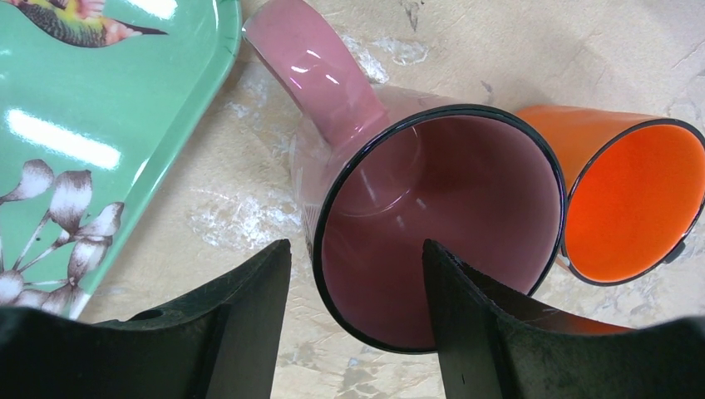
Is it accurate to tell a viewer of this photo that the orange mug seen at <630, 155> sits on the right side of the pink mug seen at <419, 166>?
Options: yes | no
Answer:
yes
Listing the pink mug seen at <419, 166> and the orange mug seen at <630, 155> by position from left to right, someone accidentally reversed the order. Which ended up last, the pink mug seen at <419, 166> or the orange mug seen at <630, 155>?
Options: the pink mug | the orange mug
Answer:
the pink mug
